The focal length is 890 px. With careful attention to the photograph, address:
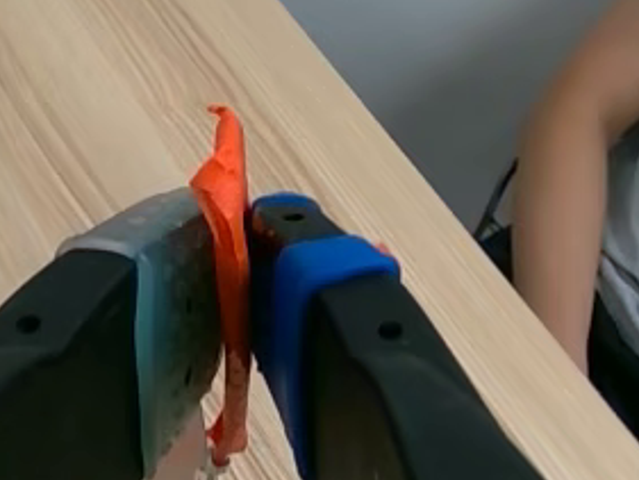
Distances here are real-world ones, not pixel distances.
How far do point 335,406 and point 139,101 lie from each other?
0.445 m

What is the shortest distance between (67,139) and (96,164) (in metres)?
0.022

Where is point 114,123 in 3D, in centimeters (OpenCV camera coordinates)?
(-11.5, -6.5, 49.8)

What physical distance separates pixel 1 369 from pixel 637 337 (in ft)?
2.323

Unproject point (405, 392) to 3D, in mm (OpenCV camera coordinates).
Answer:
(8, 14, 80)

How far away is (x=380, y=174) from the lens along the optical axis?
55.6 cm

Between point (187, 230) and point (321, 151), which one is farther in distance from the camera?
point (321, 151)

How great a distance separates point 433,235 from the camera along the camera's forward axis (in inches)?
21.36

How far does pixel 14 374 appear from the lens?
7.9cm

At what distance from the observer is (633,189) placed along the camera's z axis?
0.780 metres

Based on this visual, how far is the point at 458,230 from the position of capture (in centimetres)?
55.2

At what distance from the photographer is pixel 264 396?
0.431 m

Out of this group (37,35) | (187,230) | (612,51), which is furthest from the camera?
(612,51)

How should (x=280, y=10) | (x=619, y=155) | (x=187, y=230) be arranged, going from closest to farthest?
(x=187, y=230), (x=280, y=10), (x=619, y=155)

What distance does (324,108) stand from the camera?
0.574m

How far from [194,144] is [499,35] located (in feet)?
1.874

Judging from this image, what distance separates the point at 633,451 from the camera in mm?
500

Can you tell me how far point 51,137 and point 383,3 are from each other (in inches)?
22.55

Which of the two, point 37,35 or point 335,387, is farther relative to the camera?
point 37,35

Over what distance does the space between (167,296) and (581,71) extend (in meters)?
0.726

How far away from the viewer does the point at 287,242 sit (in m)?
0.110

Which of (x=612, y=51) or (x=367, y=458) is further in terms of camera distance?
(x=612, y=51)

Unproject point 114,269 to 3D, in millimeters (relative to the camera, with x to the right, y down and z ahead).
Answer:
(-22, 3, 98)
